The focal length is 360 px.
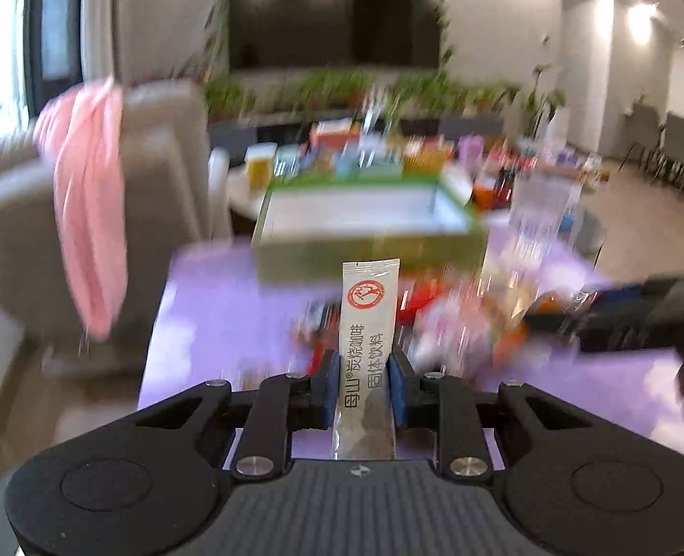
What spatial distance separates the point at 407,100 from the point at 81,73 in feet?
7.40

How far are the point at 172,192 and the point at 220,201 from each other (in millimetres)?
380

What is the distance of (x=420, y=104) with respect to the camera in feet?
8.13

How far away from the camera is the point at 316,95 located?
2.27m

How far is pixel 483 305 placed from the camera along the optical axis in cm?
33.1

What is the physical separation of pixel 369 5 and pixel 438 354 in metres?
2.67

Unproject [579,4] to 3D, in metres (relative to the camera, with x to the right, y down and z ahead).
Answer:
(2.565, -3.021, 2.492)

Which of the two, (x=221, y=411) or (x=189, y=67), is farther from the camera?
(x=189, y=67)

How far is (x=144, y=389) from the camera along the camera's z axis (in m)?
0.29

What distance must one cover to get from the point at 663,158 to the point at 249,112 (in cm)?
449.8

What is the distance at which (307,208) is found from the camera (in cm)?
57.0

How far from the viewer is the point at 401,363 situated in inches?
4.84

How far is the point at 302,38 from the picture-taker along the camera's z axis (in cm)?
210.7

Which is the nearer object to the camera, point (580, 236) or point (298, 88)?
point (580, 236)

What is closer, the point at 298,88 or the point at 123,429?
the point at 123,429

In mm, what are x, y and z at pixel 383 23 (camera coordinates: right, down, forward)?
(274, -1838, 2162)

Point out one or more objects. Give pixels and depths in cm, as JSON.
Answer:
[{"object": "sachet", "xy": [368, 333], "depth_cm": 12.9}]

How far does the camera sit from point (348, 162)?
1.03m
